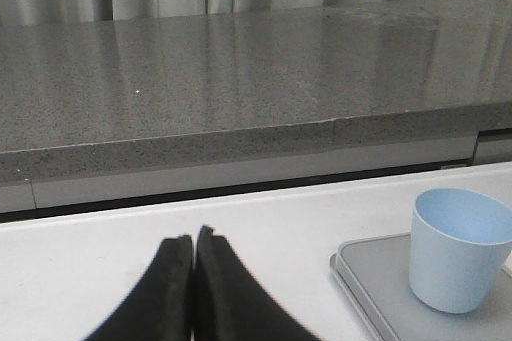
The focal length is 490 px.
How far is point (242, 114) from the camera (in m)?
0.626
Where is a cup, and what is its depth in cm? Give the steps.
Pixel: (462, 227)
Endpoints: (457, 312), (464, 189)
Size in the image = sqrt((464 - 457)^2 + (312 - 189)^2) = 123 px
Actual size: about 10.1 cm
Depth = focal length * actual size / size in the image = 490 * 10.1 / 123 = 40.2 cm
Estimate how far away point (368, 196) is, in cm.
62.7
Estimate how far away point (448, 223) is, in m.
0.417
